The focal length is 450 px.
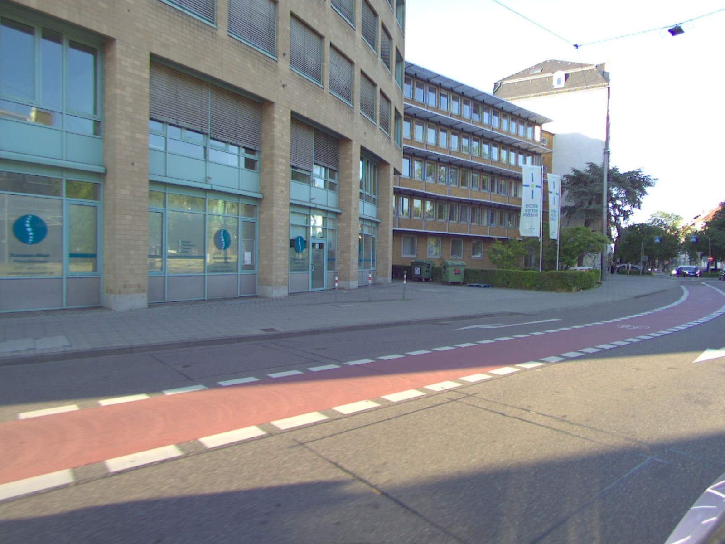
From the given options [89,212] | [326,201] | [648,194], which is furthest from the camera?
[648,194]

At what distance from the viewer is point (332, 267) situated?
21355 mm

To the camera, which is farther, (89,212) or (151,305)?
(151,305)

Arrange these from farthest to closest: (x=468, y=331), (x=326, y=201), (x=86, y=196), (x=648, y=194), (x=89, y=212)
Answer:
1. (x=648, y=194)
2. (x=326, y=201)
3. (x=86, y=196)
4. (x=89, y=212)
5. (x=468, y=331)

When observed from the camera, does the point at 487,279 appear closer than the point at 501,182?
Yes

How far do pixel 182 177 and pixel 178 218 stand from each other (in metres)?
1.22

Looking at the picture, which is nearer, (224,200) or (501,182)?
(224,200)

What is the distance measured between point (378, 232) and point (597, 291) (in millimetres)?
12482

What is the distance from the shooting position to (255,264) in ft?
53.8

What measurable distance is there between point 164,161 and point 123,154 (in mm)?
1666

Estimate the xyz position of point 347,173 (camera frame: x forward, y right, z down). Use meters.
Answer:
(20.96, -0.71, -4.41)

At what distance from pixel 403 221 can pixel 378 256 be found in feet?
34.6

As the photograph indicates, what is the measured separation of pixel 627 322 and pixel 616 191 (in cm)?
3360

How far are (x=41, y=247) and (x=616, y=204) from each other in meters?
45.2

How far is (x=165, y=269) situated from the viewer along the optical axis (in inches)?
531

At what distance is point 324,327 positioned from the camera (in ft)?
34.9

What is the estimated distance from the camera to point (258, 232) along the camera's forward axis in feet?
53.9

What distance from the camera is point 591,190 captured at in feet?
137

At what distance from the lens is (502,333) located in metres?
10.5

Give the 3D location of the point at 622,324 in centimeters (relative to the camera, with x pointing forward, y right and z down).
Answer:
(1223, 703, 137)

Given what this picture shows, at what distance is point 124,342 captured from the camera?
8160 millimetres

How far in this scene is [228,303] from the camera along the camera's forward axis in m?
13.6

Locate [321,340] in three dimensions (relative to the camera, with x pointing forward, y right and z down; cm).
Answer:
(946, -86, 138)
